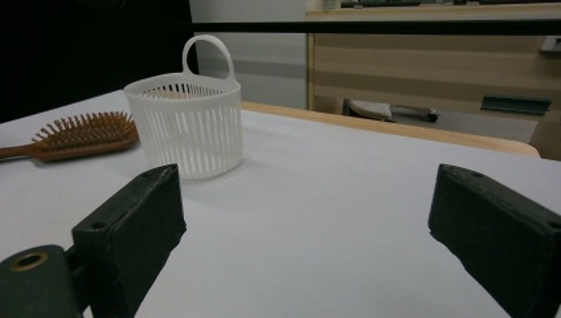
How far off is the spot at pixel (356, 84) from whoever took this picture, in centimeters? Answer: The camera is 144.0 cm from the spot at pixel (356, 84).
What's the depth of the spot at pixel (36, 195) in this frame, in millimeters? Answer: 306 mm, roughly.
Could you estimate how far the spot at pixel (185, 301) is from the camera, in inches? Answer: Roughly 7.4 in.
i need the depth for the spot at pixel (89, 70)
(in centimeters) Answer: I'd estimate 139.4 cm.
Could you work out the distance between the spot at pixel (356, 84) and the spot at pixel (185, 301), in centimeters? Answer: Straight line: 140.9 cm.
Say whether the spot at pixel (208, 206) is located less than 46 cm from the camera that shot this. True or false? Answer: true
